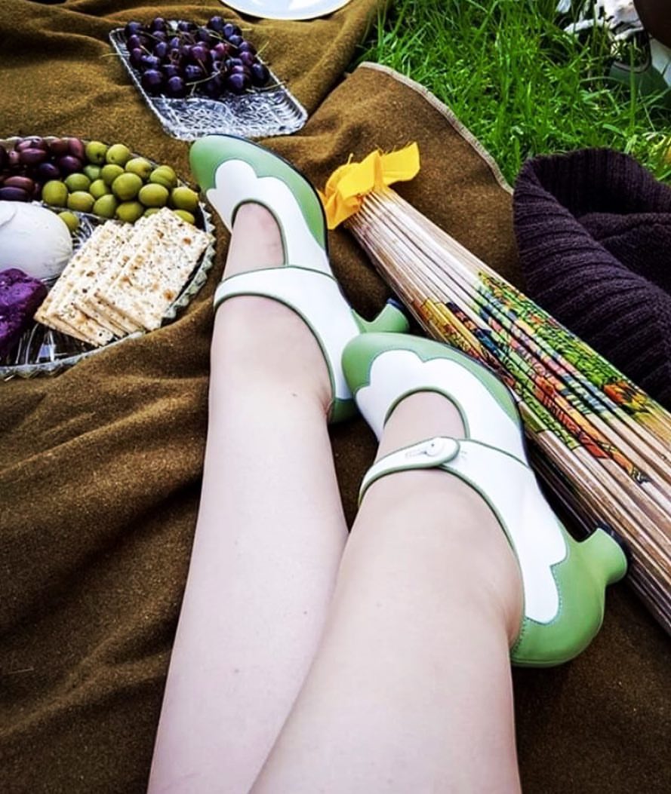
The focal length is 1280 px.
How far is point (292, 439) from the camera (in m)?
0.78
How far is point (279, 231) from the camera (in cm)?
91.3
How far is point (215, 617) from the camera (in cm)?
69.9
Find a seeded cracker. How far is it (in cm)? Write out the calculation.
Position in the image: (157, 270)
Edges: (127, 316), (185, 222)
Apparent size = sqrt((185 - 127)^2 + (316 - 222)^2) = 110 px
Real size ≈ 8.0 cm
Depth = focal length * real size / apparent size = 1280 * 8.0 / 110 = 93.1 cm
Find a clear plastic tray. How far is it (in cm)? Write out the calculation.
Position in the image: (221, 111)
Edges: (135, 86), (302, 125)
Apparent size = sqrt((302 - 135)^2 + (125 - 86)^2) = 171 px
Real size ≈ 15.0 cm
Depth = focal length * real size / apparent size = 1280 * 15.0 / 171 = 112.3 cm
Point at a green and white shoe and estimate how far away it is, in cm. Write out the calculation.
Position in the image: (495, 479)
Edges: (383, 333), (595, 633)
Apparent size = sqrt((595 - 383)^2 + (633 - 333)^2) = 367 px
Real size ≈ 21.3 cm
Depth = focal length * real size / apparent size = 1280 * 21.3 / 367 = 74.3 cm
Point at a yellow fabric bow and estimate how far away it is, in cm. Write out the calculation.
Position in the image: (366, 181)
Edges: (324, 206), (418, 148)
Apparent size = sqrt((418 - 324)^2 + (206 - 148)^2) = 110 px
Real size ≈ 8.7 cm
Depth = focal length * real size / apparent size = 1280 * 8.7 / 110 = 101.2 cm
